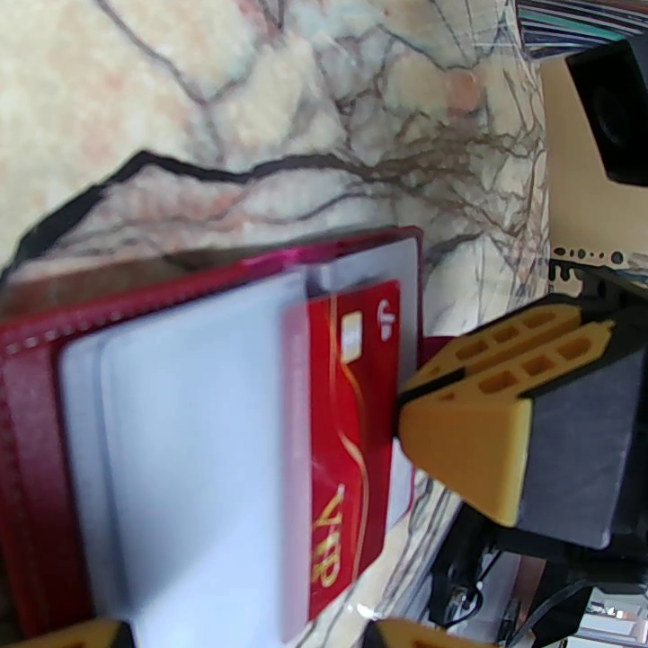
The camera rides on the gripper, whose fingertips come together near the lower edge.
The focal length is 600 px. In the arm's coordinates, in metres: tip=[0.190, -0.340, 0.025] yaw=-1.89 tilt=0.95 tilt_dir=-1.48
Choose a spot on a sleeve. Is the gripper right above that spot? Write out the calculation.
Sleeve: at (207, 445)
Going straight down, the gripper lands at: (165, 602)
Gap right in the picture ≈ 0.010 m
Gap up in the picture ≈ 0.027 m
Picture right, in the arm's axes = (cos(yaw), sin(yaw)) = (cos(-1.89), sin(-1.89)) = (-0.314, -0.949)
Picture up, in the arm's axes = (-sin(yaw), cos(yaw)) = (0.949, -0.314)
Move = gap right * picture right + gap up * picture up = 0.010 * (-0.314, -0.949) + 0.027 * (0.949, -0.314) = (0.022, -0.018) m
Target = tip + move = (0.190, -0.340) + (0.022, -0.018) = (0.212, -0.358) m
Length of the move = sqrt(0.022^2 + (-0.018)^2) = 0.028 m
Lined up (within 0.02 m)? 0.028 >= 0.02, so no
